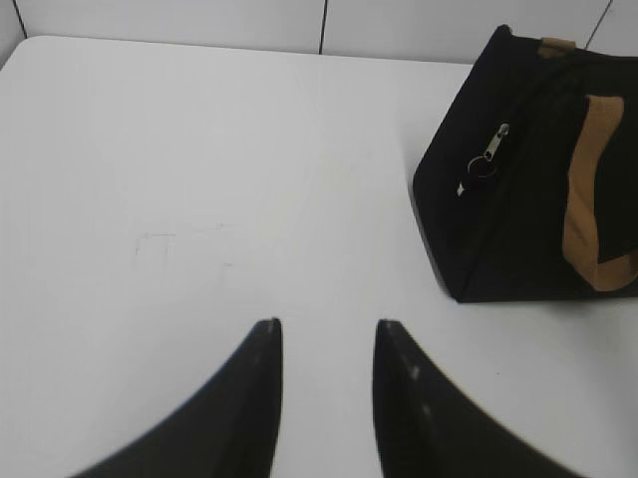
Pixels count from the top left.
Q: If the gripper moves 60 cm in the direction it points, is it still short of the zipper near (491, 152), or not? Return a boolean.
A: false
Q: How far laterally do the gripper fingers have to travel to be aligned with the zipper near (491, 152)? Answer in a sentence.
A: The lateral shift required before the jaws line up with the zipper near (491, 152) is 4.8 in to the right.
